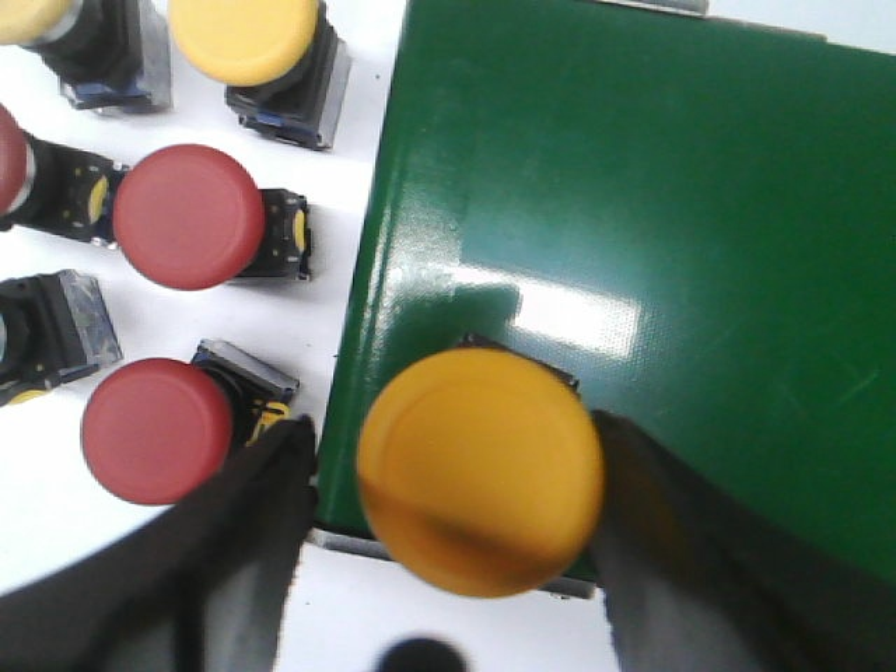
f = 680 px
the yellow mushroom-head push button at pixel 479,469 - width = 4 cm
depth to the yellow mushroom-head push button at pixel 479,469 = 10 cm
